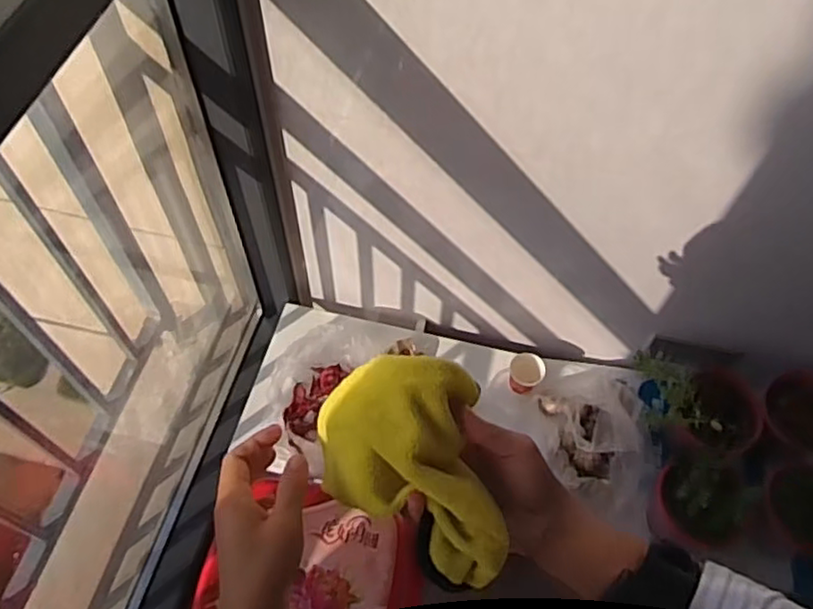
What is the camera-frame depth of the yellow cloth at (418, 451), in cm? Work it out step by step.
Edge pixels: (452, 361), (452, 584)
Actual size parallel to the image plane ~ 14.9 cm
Apparent size = 584 - 361 = 223 px
Focal length ~ 660 px
Depth = focal length * actual size / apparent size = 660 * 14.9 / 223 = 44.1 cm
